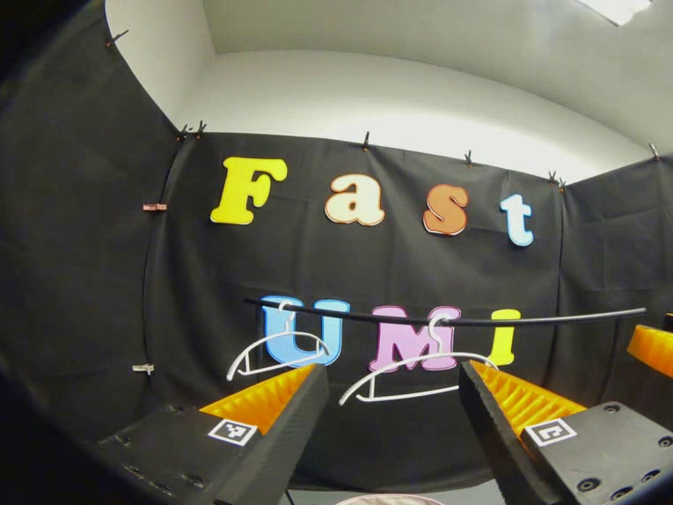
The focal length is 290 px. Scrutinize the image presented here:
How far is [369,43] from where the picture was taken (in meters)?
1.606

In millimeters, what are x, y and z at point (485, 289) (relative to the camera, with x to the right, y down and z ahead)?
(603, 185, 1034)

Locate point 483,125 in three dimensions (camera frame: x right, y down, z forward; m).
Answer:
(0.973, -1.000, 1.555)

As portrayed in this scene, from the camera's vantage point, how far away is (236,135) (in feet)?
3.747

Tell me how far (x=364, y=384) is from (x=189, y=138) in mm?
1433

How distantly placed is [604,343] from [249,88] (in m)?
2.671

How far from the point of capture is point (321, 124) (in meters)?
1.556

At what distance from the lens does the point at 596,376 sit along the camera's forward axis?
0.709 metres

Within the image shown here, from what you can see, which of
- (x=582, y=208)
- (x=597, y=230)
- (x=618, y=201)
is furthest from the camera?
(x=582, y=208)

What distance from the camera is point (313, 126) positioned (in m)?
1.553

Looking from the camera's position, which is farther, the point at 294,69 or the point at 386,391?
the point at 294,69

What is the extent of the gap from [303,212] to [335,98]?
110.8 centimetres

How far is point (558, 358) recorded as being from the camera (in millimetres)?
946

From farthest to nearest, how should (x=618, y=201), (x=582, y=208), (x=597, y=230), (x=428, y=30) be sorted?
(x=428, y=30)
(x=582, y=208)
(x=597, y=230)
(x=618, y=201)

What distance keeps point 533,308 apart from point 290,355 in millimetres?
1057

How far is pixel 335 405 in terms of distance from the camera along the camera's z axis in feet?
3.081

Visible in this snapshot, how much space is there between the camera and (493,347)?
100.2 cm

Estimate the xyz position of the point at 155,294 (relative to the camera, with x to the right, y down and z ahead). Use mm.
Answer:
(-764, 202, 984)

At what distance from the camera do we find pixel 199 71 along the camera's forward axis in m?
1.565

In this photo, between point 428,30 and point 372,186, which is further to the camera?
point 428,30

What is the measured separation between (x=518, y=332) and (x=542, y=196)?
781 mm

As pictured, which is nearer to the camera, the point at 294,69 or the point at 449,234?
the point at 449,234

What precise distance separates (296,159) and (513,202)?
3.325 feet
